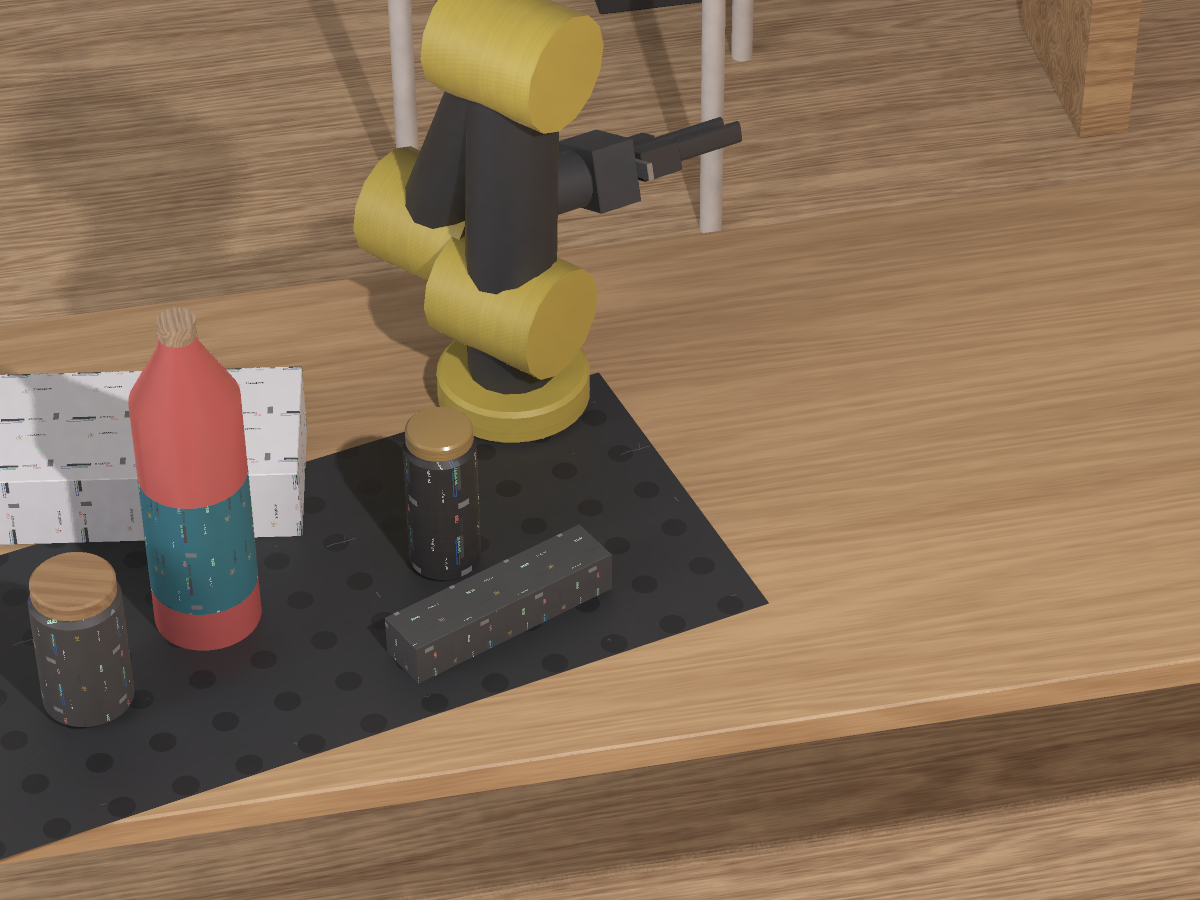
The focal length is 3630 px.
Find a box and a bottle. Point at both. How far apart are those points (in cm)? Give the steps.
Box: at (498, 603), depth ≈ 294.1 cm
Bottle: at (194, 491), depth ≈ 284.7 cm
Gap in the image plane ≈ 25.3 cm
Depth gap = 294.1 − 284.7 = 9.4 cm
Distance = √(gap in the image plane² + depth gap²) = √(25.3² + 9.4²) = 27.0 cm
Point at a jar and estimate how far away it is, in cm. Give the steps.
Pixel: (442, 493)
Opposite edges: (406, 495), (478, 491)
Apparent size = √((478 − 406)² + (495 − 491)²) = 72 px
Actual size ≈ 6.0 cm
Depth = focal length × actual size ÷ apparent size = 3630 × 6.0 ÷ 72 = 302.5 cm
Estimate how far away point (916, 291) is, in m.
3.309
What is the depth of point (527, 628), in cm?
297.2
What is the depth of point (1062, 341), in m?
3.253
